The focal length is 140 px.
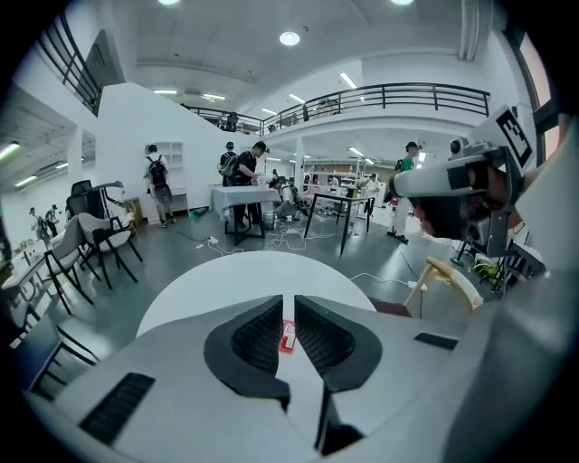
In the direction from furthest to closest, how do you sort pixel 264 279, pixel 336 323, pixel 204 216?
1. pixel 204 216
2. pixel 264 279
3. pixel 336 323

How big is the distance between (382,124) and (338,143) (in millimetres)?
2327

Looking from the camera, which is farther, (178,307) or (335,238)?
(335,238)

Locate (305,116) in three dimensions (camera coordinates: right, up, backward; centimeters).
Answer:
(68.8, 437.0, -453.7)

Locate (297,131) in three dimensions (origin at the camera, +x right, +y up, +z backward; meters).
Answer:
(0.351, 3.609, -4.588)

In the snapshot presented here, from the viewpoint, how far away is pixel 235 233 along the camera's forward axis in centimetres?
192.2

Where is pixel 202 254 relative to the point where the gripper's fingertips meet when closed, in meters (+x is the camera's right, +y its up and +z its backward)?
(-1.172, -0.331, -1.553)

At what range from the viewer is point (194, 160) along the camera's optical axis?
3246 millimetres

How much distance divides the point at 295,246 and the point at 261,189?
97.4 cm

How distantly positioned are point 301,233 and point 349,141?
166.77 inches

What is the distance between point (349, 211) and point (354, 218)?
7.137 feet

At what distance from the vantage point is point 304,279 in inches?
15.18

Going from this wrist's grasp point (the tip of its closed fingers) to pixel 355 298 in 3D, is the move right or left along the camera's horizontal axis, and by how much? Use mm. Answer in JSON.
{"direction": "right", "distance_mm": 169}

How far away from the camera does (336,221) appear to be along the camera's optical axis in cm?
334.8

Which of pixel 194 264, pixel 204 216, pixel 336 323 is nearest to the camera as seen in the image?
pixel 336 323

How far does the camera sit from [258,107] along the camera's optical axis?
6.93 metres

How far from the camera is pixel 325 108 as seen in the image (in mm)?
3904

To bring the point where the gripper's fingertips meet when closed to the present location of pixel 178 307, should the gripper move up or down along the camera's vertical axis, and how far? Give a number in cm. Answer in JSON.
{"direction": "down", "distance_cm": 14.3}

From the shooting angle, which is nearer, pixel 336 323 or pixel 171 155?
pixel 336 323

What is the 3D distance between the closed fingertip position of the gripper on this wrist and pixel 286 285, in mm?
284

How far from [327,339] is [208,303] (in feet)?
1.02

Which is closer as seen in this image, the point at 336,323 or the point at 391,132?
the point at 336,323

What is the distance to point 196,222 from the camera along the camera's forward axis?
2790 mm

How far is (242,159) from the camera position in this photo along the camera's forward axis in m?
2.16

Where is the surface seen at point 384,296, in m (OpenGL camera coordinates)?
(0.949, -0.692, -1.103)

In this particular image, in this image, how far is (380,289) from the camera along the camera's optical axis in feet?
3.90

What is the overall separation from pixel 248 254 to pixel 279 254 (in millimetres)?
111
